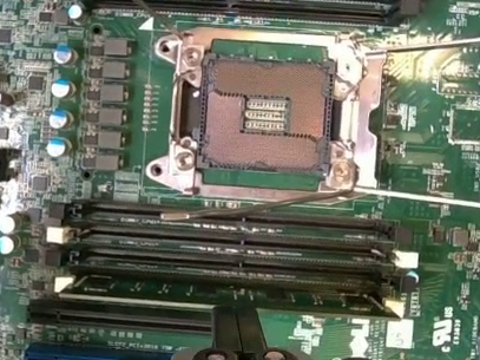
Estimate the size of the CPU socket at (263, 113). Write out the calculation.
Physical size ≈ 5.8 cm
Endpoints: (201, 110), (331, 117)
Apparent size = √((331 − 201)² + (117 − 110)²) = 130 px
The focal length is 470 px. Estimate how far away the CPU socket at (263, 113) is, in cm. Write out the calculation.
Depth = focal length × physical size ÷ apparent size = 470 × 5.8 ÷ 130 = 21.0 cm
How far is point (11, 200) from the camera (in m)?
0.215
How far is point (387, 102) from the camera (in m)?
0.210
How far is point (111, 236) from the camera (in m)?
0.209
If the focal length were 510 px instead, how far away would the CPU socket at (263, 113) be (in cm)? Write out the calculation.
Depth = focal length × physical size ÷ apparent size = 510 × 5.8 ÷ 130 = 22.8 cm
